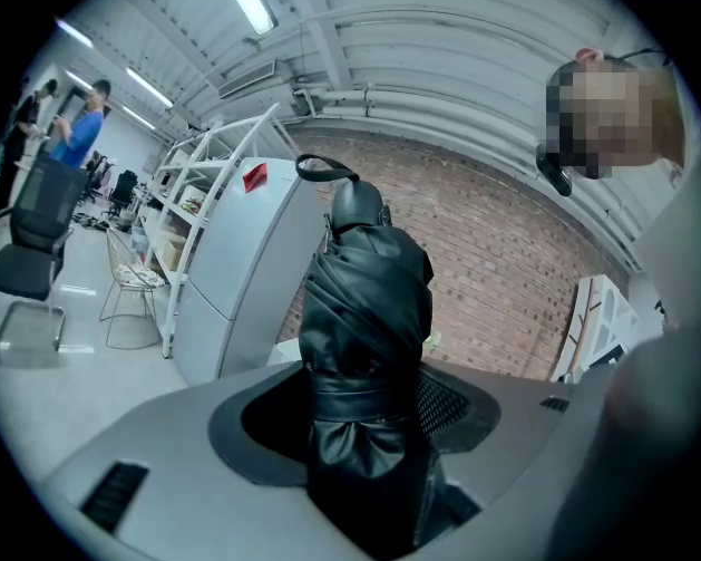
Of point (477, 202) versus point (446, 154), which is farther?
point (446, 154)

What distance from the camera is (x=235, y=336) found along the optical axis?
77.8 centimetres

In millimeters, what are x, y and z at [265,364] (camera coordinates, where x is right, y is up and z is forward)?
(-686, -679, 1207)

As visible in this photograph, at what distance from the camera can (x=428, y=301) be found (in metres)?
0.097

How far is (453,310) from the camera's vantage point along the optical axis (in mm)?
1000

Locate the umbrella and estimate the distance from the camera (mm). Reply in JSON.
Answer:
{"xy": [366, 330], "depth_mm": 83}

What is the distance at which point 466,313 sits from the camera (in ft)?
3.199

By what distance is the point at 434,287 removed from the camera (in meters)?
1.049

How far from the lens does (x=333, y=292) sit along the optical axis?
0.290 feet

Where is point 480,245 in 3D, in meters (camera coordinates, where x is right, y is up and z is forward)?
(0.919, 0.242, 0.995)

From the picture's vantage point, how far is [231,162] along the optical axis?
2.558ft

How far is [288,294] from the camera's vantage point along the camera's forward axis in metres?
1.117

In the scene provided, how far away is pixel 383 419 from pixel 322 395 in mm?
39

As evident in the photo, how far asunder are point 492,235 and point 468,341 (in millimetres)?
772

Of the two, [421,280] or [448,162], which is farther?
[448,162]

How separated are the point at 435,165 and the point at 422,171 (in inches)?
5.08

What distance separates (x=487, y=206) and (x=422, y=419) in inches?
59.23

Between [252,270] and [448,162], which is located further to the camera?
[448,162]
